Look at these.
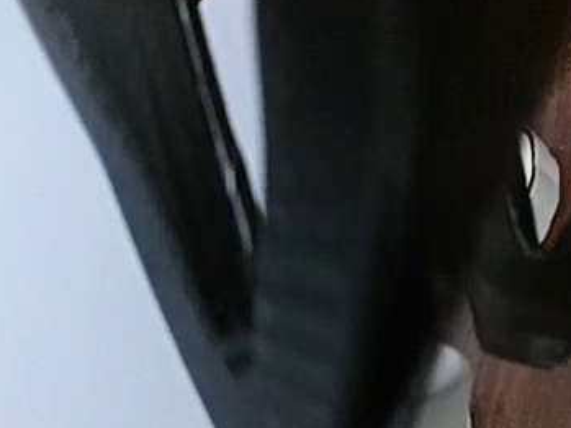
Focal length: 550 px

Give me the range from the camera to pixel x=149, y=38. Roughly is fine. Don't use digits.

Forty-eight millimetres.

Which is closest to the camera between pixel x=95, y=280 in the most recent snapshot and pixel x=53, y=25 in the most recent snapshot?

Pixel x=53, y=25 in the most recent snapshot.

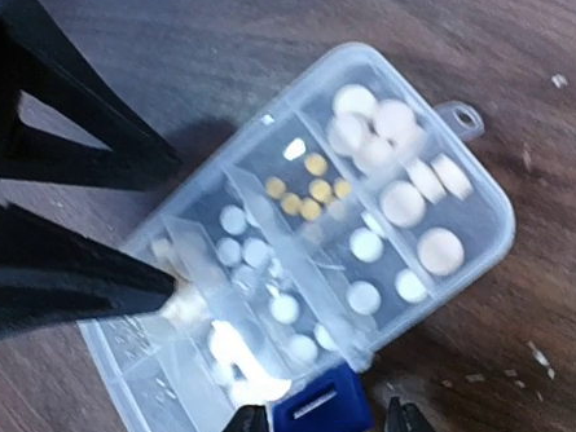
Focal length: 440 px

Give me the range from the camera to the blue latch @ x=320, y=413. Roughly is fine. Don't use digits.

Ninety-six millimetres.

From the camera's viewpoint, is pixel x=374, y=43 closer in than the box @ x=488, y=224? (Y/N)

N.

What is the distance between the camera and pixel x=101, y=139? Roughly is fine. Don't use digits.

One hundred twenty-four millimetres.

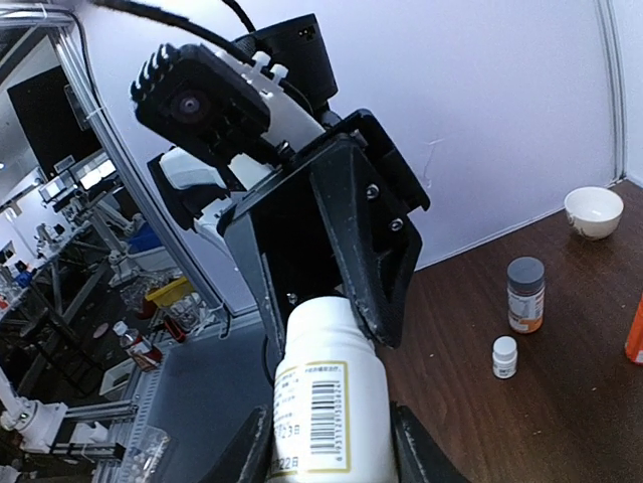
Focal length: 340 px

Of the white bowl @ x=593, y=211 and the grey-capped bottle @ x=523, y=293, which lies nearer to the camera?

The grey-capped bottle.

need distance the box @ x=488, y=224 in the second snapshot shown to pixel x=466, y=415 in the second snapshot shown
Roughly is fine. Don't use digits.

Fifty-one millimetres.

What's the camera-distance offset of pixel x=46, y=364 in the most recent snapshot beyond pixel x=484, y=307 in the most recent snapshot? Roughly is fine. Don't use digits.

One thousand eight hundred ninety-two millimetres.

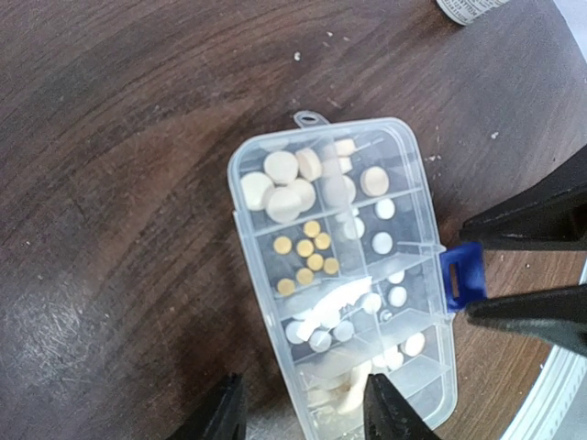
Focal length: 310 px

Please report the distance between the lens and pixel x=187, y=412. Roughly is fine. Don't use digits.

Ninety-two millimetres.

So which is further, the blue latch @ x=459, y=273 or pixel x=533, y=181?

Pixel x=533, y=181.

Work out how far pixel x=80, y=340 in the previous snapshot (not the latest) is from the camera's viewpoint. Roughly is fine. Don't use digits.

Two thousand five hundred seventy-six millimetres.

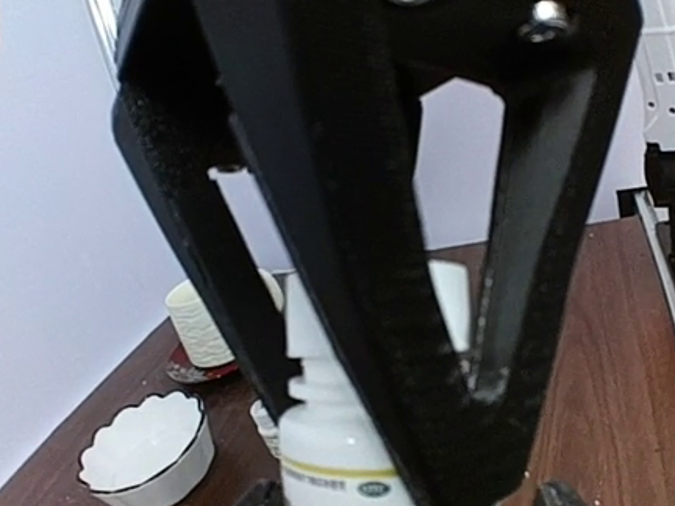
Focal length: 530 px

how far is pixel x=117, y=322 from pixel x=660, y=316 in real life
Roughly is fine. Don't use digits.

Seven hundred twenty-nine millimetres.

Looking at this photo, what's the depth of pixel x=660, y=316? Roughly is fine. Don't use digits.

Three hundred ninety-six millimetres.

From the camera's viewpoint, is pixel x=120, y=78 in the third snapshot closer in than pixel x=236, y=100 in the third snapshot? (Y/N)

N.

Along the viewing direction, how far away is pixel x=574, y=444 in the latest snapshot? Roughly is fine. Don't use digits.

Three hundred twenty-one millimetres.

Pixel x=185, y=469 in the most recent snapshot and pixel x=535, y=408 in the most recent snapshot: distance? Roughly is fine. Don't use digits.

Four hundred seven millimetres.

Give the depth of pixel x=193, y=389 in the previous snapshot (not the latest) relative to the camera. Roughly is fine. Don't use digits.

Ninety-three millimetres.

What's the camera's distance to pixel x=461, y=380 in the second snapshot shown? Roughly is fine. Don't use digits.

One hundred four millimetres.

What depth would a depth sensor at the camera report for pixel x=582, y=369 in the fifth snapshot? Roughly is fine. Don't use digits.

Three hundred eighty-three millimetres.

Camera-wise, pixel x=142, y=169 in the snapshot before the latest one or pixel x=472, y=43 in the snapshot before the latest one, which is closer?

Pixel x=142, y=169 in the snapshot before the latest one.

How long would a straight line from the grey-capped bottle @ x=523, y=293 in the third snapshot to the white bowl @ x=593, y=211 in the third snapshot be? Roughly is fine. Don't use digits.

Three hundred six millimetres.

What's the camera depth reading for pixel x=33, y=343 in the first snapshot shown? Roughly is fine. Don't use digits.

Five hundred eighty-four millimetres.

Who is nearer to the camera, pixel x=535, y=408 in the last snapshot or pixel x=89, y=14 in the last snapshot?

Pixel x=535, y=408 in the last snapshot.

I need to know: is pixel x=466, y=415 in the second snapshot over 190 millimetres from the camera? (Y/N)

N.

